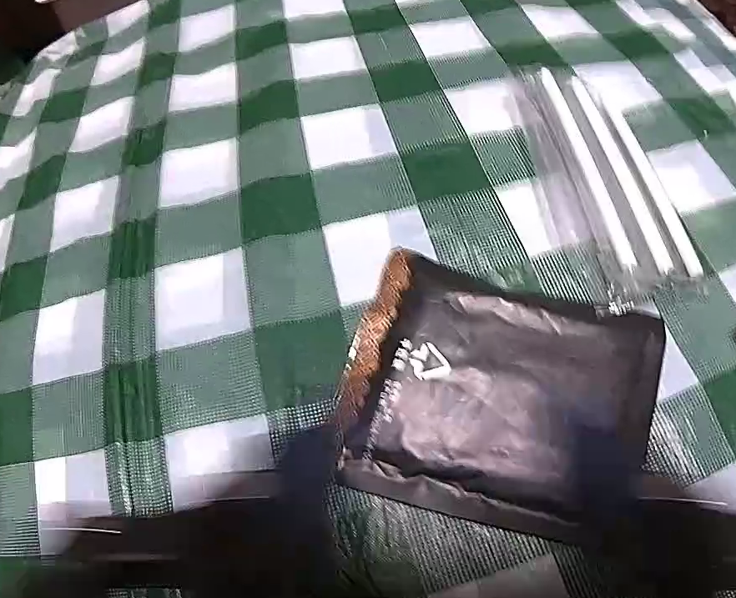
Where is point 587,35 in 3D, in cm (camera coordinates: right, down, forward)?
(10.5, -13.1, 21.3)

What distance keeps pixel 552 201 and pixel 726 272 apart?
0.216 feet

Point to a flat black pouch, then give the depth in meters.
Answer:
[496, 392], 0.133 meters

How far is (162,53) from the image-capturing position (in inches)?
9.38

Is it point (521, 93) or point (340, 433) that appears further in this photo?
point (521, 93)

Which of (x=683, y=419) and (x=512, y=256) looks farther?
(x=512, y=256)

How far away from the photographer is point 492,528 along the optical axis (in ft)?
0.382

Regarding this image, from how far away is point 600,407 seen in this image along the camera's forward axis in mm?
126

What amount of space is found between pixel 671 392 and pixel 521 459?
0.159 ft

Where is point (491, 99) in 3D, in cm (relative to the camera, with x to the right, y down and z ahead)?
(4.8, -8.1, 19.3)

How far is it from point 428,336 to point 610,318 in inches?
2.14

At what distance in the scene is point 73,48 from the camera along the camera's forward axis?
26.2 centimetres

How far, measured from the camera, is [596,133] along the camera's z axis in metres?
0.163

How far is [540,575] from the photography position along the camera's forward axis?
108mm

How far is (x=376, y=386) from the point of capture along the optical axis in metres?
0.138

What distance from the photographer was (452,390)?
135 mm

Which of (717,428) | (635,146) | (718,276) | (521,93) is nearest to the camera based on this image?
(717,428)

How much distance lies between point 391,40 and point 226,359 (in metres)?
0.166
